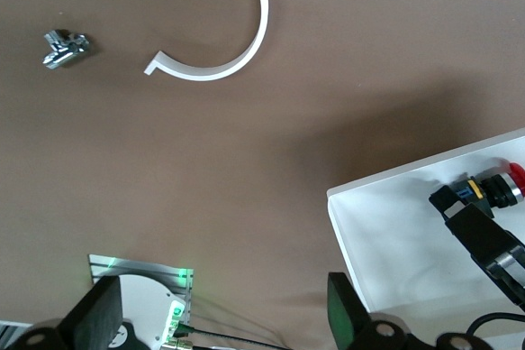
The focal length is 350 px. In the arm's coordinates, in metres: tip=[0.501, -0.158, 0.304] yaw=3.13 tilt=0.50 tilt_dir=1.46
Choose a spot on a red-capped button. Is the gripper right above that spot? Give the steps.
Red-capped button: at (499, 187)
Spot straight below the gripper: (252, 58)
Offset right in the image ≈ 0.254 m
Offset up in the image ≈ -0.086 m
Image right, in the arm's axes = (cos(yaw), sin(yaw)) = (cos(3.13), sin(3.13)) = (-1.000, 0.012)
Image up, in the arm's axes = (-sin(yaw), cos(yaw)) = (-0.012, -1.000)
Move = offset right · image right + offset up · image up = 0.254 · (-1.000, 0.012) + (-0.086) · (-0.012, -1.000) = (-0.253, 0.089) m
New position = tip + move = (0.501, -0.158) + (-0.253, 0.089) = (0.248, -0.069) m
Length of the move = √((-0.253)² + 0.089²) = 0.268 m
Lined up (within 0.02 m)? 0.268 ≥ 0.02, so no
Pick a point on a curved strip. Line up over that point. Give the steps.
Curved strip: at (258, 30)
Spot straight below the gripper: (252, 58)
Offset right in the image ≈ 0.008 m
Offset up in the image ≈ 0.037 m
Image right, in the arm's axes = (cos(yaw), sin(yaw)) = (cos(3.13), sin(3.13)) = (-1.000, 0.012)
Image up, in the arm's axes = (-sin(yaw), cos(yaw)) = (-0.012, -1.000)
Move = offset right · image right + offset up · image up = 0.008 · (-1.000, 0.012) + 0.037 · (-0.012, -1.000) = (-0.008, -0.037) m
New position = tip + move = (0.501, -0.158) + (-0.008, -0.037) = (0.493, -0.195) m
Length of the move = √((-0.008)² + (-0.037)²) = 0.038 m
Already lined up (within 0.02 m)? 0.038 ≥ 0.02, so no
